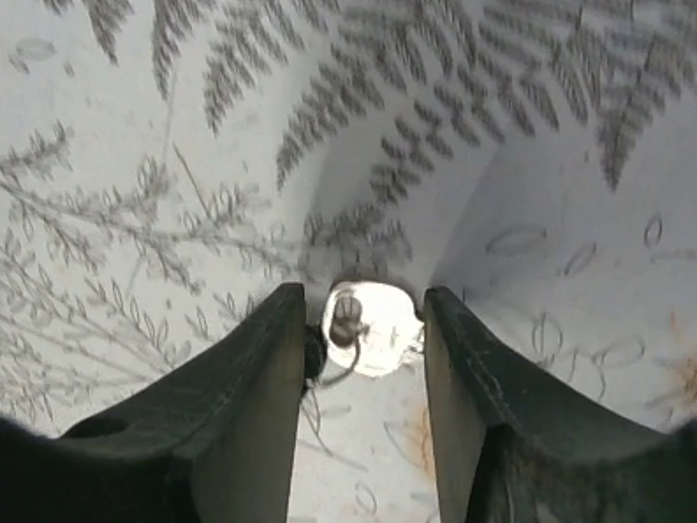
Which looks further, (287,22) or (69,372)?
(69,372)

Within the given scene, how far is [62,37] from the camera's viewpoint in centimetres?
14.2

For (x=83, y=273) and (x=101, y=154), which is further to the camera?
(x=83, y=273)

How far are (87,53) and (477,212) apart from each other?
0.087m

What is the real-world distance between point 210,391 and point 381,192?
0.215ft

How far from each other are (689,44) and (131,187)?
117mm

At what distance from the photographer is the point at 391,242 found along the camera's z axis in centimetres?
14.6

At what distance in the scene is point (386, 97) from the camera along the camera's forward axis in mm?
130

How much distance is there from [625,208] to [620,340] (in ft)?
0.101

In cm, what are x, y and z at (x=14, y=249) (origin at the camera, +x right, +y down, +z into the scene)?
(-8.5, -0.3, 17.7)

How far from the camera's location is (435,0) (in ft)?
0.388

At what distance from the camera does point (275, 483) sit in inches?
4.29

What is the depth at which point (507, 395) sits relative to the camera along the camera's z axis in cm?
8.6

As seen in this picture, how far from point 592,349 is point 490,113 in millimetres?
57

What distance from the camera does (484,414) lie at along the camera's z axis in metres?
0.080

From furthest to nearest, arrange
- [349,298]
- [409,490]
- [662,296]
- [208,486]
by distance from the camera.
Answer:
[409,490]
[349,298]
[662,296]
[208,486]

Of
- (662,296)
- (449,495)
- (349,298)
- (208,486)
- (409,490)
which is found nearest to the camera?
(208,486)

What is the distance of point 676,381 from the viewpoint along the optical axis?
0.478ft

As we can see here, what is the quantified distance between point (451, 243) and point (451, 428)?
49mm

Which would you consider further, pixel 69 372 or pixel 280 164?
pixel 69 372

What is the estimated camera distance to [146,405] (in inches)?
3.27

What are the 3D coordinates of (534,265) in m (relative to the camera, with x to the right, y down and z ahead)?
(0.038, 0.001, 0.140)

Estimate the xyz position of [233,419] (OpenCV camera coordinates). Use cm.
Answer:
(-1.3, 1.7, 7.8)
